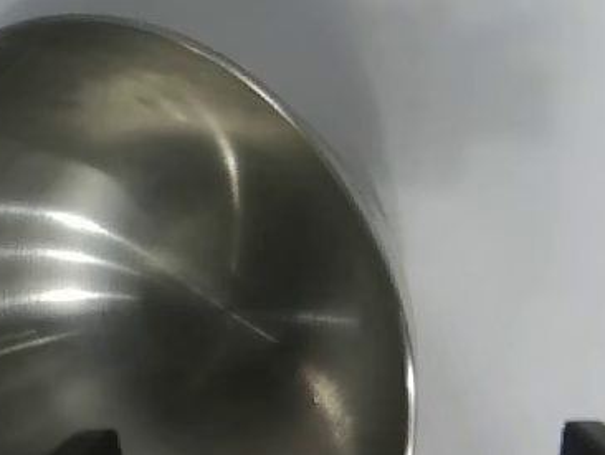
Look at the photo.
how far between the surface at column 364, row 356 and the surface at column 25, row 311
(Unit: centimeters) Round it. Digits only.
13
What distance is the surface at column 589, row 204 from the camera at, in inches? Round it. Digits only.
11
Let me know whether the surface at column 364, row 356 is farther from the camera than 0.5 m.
no
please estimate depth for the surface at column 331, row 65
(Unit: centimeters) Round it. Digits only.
32
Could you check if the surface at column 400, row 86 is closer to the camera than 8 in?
no
